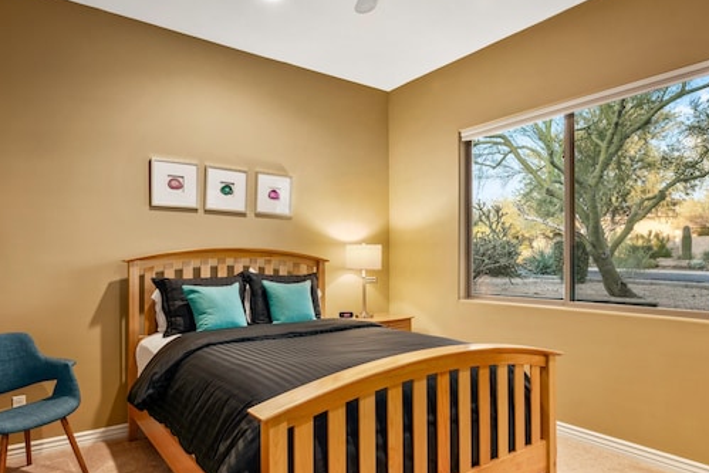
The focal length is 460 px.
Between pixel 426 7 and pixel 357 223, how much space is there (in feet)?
6.23

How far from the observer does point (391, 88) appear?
467 cm

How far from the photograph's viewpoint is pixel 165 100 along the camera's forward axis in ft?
11.0

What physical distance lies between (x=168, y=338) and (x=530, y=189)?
2.87m

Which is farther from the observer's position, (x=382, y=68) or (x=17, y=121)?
(x=382, y=68)

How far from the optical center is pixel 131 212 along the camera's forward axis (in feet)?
10.4

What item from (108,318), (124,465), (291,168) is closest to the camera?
(124,465)

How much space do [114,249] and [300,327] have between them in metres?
1.39

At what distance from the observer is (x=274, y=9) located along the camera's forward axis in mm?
3145

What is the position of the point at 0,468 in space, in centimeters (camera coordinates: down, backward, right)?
(109, -203, -166)

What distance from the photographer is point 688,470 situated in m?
2.60

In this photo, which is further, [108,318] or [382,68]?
[382,68]

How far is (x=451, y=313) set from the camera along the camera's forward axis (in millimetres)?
4007

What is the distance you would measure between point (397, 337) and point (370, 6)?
6.05 ft

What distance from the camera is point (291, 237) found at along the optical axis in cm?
395

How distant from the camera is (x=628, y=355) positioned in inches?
115

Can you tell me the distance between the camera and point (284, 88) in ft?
13.1

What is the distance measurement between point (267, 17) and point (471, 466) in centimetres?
301

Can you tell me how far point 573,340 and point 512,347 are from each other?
139cm

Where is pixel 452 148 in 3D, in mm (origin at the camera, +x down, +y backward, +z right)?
(-747, -4069, 831)

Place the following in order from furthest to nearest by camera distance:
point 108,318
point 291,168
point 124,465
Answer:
point 291,168 → point 108,318 → point 124,465

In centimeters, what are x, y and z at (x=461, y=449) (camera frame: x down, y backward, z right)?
(88, -188, 44)

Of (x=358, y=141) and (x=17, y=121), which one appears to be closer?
(x=17, y=121)
